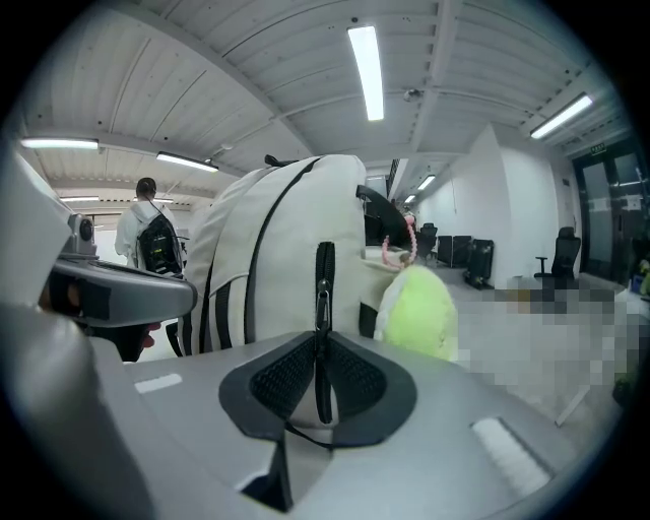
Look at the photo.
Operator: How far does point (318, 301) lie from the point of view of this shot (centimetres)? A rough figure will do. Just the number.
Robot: 12
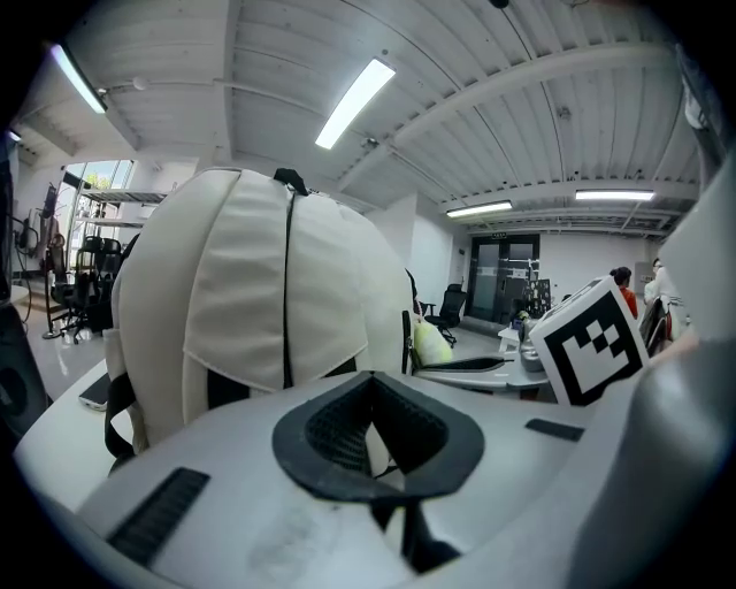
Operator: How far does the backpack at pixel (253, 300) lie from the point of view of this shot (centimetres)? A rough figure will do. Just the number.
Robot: 11
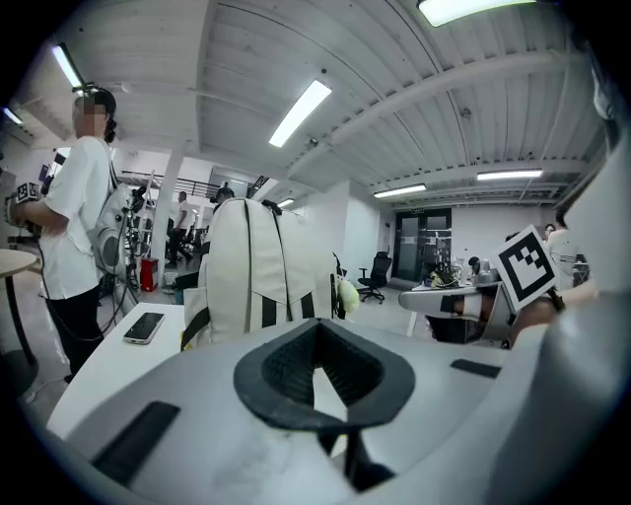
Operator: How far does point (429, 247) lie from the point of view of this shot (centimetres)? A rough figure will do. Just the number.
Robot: 424
